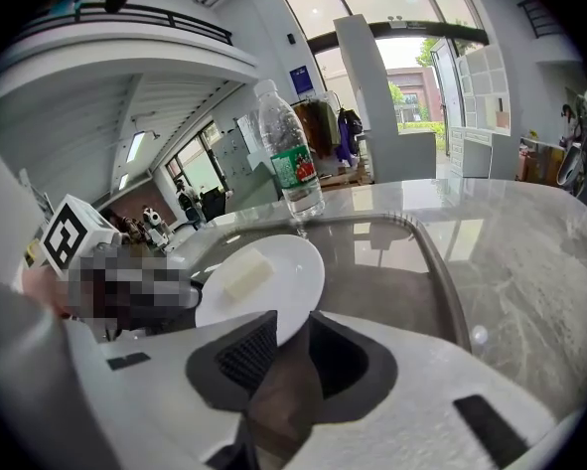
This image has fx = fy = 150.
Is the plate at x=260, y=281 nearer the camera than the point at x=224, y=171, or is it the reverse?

The plate at x=260, y=281

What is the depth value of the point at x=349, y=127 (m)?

1.948 meters

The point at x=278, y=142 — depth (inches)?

7.7 inches

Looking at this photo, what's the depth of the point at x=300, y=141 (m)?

0.198 meters

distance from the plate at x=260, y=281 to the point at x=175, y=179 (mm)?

6318 millimeters

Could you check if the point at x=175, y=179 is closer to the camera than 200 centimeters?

Nope

